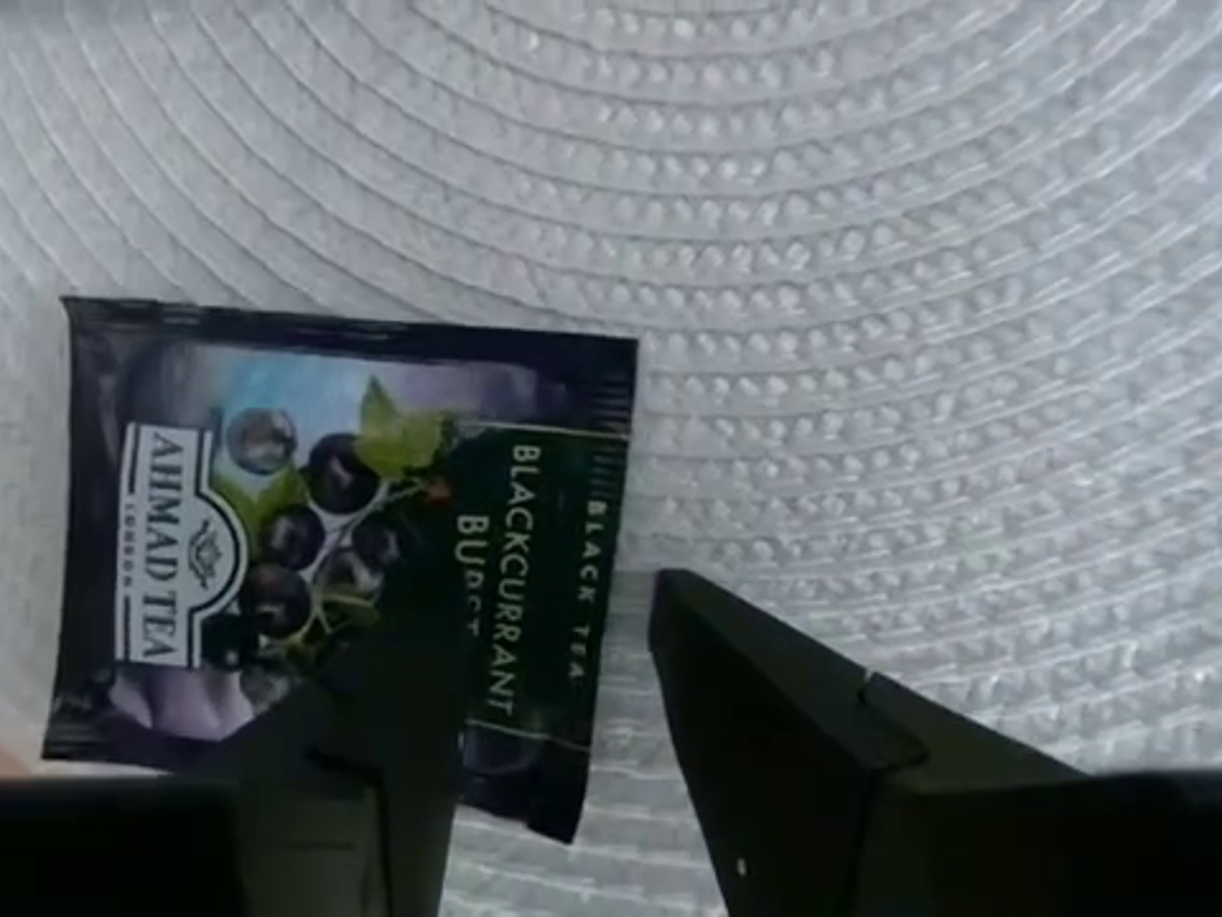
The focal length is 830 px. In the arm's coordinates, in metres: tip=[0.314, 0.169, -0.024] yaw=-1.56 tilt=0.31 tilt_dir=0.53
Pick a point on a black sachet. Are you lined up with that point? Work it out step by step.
Black sachet: at (337, 592)
Spot straight below the gripper: (576, 601)
Gap right in the image ≈ -0.026 m
Gap up in the image ≈ 0.004 m
Image right, in the arm's axes = (cos(yaw), sin(yaw)) = (cos(-1.56), sin(-1.56)) = (0.011, -1.000)
Image up, in the arm's axes = (-sin(yaw), cos(yaw)) = (1.000, 0.011)
Move = gap right · image right + gap up · image up = -0.026 · (0.011, -1.000) + 0.004 · (1.000, 0.011) = (0.004, 0.026) m
New position = tip + move = (0.314, 0.169) + (0.004, 0.026) = (0.318, 0.195) m
Length of the move = √(0.004² + 0.026²) = 0.026 m
Lined up (within 0.02 m)? 0.026 ≥ 0.02, so no
